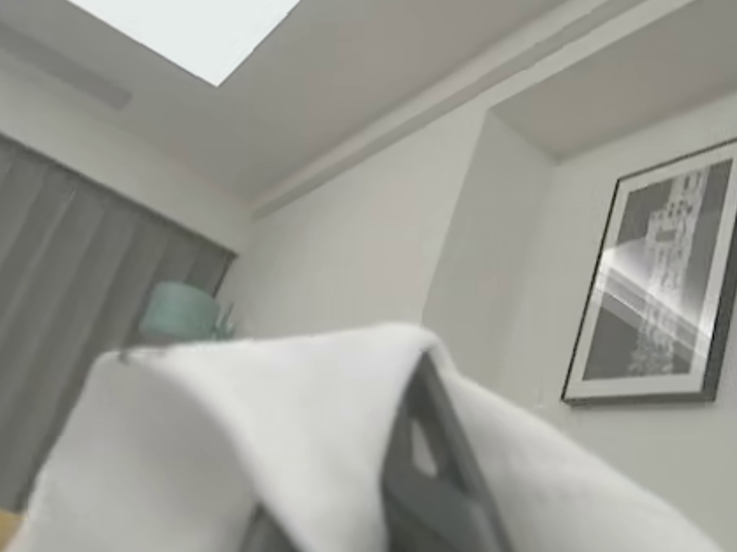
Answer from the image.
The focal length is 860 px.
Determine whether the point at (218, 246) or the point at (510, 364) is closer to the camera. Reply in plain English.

The point at (510, 364), I think.

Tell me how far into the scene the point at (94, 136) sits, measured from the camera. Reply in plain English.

Around 3.85 m.

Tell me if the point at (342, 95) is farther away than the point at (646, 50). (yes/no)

yes

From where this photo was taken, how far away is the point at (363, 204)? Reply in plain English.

Looks like 2.99 m.

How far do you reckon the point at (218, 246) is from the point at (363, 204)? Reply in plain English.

I'd say 1.29 m.

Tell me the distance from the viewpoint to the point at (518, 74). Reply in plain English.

Roughly 2.43 m.

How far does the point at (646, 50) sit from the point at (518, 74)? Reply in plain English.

Roughly 0.45 m in a straight line.

